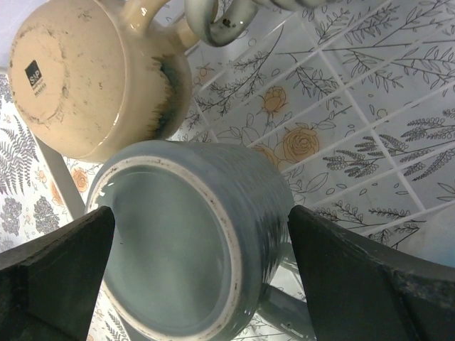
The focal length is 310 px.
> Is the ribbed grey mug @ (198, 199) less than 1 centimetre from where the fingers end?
No.
